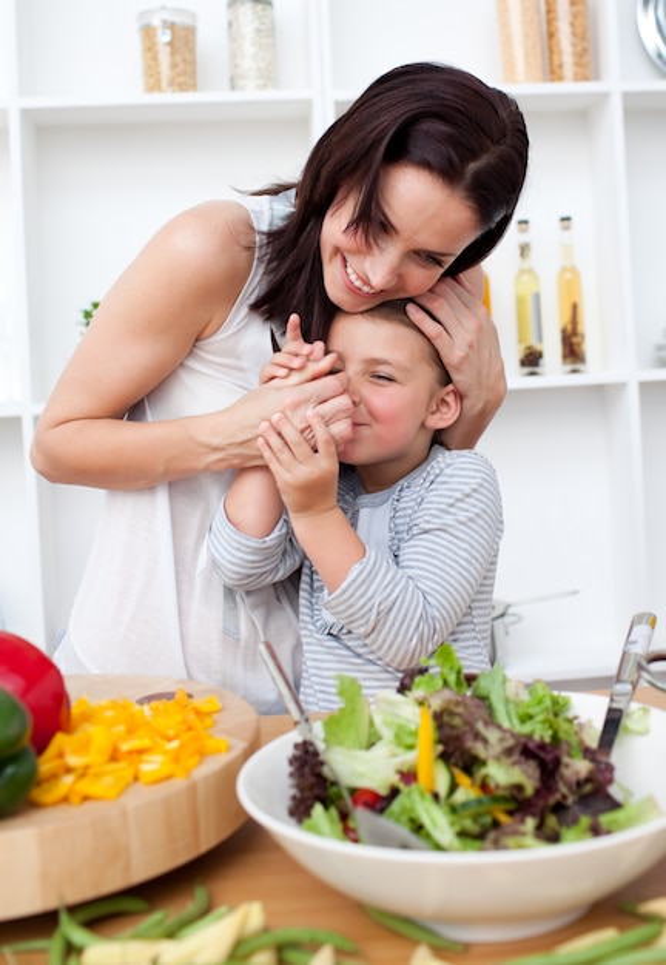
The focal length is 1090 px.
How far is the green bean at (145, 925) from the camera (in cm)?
68.5
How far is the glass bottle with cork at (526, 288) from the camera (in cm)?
276.6
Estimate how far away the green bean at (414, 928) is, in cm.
66.9
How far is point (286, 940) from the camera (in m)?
0.65
